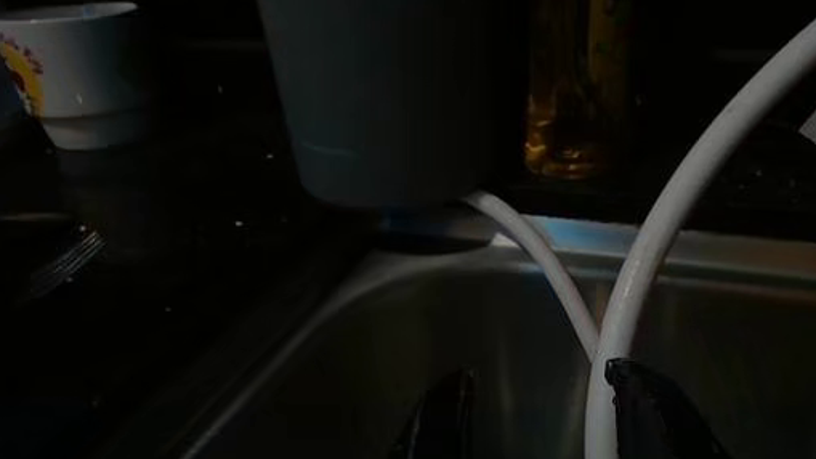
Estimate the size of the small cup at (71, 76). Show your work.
True size ≈ 9.7 cm
Edges: (63, 6), (81, 148)
Size in pixels = √((81 − 63)² + (148 − 6)²) = 143 px
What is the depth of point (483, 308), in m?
0.335
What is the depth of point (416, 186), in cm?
32.7
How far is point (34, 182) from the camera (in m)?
0.376
